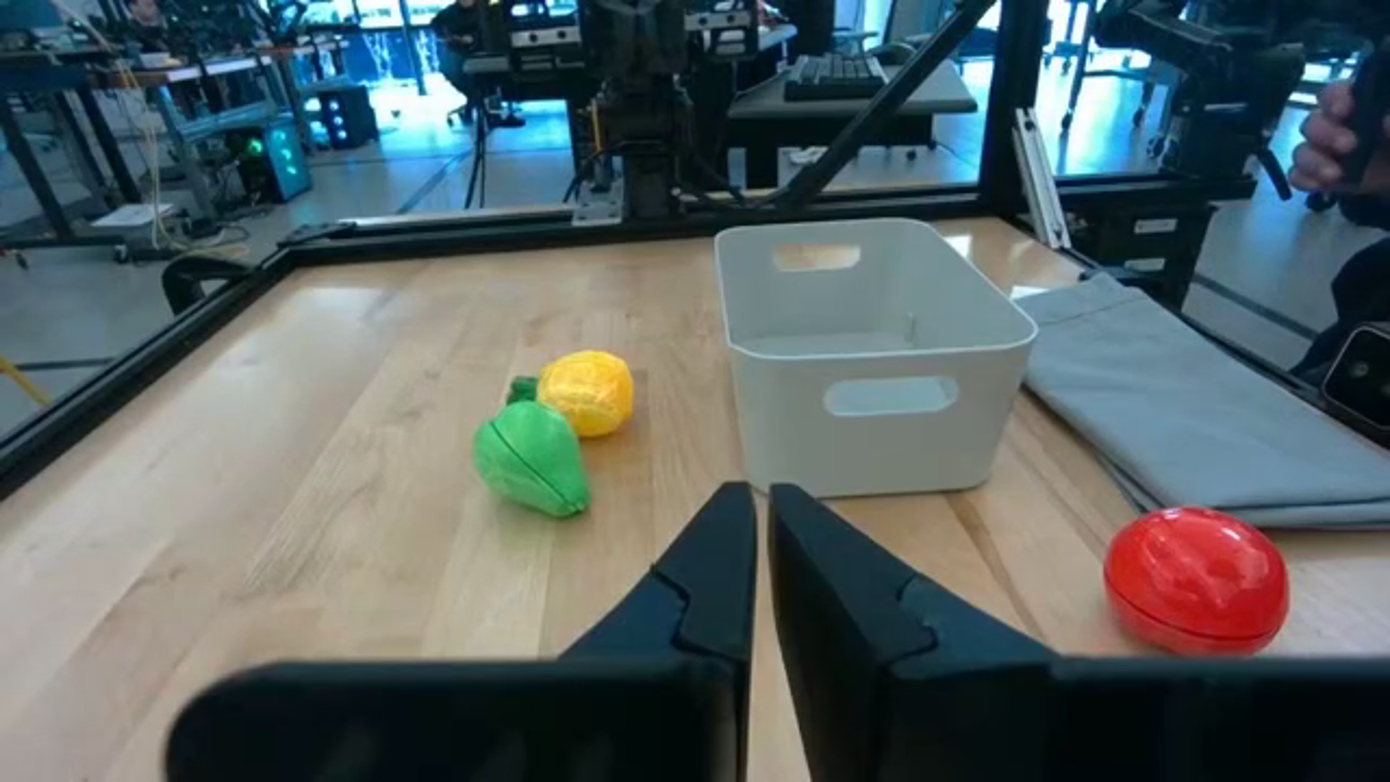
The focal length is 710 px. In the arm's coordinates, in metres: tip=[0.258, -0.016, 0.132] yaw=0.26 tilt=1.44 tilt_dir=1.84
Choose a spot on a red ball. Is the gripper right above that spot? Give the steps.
Red ball: at (1195, 565)
Going straight down, the gripper lands: below the picture
Offset right in the picture ≈ 0.154 m
Offset up in the picture ≈ 0.098 m
Picture right, in the arm's axes = (cos(yaw), sin(yaw)) = (cos(0.26), sin(0.26)) = (0.966, 0.257)
Picture up, in the arm's axes = (-sin(yaw), cos(yaw)) = (-0.257, 0.966)
Move = offset right × picture right + offset up × picture up = 0.154 × (0.966, 0.257) + 0.098 × (-0.257, 0.966) = (0.124, 0.134) m
Goal = tip + move = (0.258, -0.016) + (0.124, 0.134) = (0.382, 0.118) m
Length of the move = √(0.124² + 0.134²) = 0.183 m
Lined up (within 0.02 m)? 0.183 ≥ 0.02, so no
